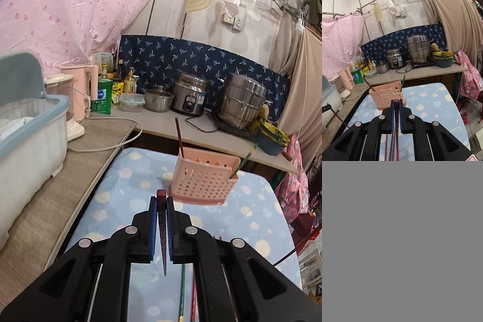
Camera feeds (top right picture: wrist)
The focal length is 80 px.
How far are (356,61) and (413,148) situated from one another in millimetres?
1298

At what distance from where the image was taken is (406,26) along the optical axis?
1.04m

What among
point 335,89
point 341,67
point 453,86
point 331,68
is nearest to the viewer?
point 335,89

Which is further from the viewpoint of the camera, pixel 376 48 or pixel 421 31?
pixel 376 48

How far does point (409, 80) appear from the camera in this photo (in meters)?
0.75

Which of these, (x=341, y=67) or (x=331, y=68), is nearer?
(x=331, y=68)

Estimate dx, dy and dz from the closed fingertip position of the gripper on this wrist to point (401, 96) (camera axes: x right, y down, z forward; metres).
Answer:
(0.001, 0.045, 0.285)

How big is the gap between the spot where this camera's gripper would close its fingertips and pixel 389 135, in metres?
0.27

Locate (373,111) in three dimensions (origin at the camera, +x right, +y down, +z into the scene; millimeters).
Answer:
(-191, 204, 456)

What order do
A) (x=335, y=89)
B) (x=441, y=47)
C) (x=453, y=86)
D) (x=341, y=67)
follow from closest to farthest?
(x=335, y=89)
(x=341, y=67)
(x=453, y=86)
(x=441, y=47)

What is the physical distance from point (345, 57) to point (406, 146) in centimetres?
119.5

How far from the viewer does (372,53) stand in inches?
48.18

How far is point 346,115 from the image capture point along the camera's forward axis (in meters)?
0.37

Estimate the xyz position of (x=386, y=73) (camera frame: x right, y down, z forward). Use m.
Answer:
(-0.201, -0.082, 0.942)

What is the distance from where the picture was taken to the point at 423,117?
341 mm

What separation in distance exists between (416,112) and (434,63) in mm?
658

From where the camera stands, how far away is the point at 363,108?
493 mm

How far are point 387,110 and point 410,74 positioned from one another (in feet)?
2.27

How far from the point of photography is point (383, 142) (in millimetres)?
251

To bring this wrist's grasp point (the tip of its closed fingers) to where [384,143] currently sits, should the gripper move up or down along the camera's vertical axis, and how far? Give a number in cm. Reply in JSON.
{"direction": "down", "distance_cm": 23.7}

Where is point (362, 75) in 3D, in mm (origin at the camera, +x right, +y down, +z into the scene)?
(-589, -73, 1024)

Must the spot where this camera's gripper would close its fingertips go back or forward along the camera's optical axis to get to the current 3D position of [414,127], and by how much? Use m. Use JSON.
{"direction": "back", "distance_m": 0.069}

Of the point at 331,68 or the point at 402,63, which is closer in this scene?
the point at 331,68

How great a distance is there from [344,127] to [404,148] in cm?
43.9

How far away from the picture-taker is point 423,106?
0.41 metres

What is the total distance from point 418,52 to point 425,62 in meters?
0.14

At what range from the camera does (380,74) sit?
0.98 metres
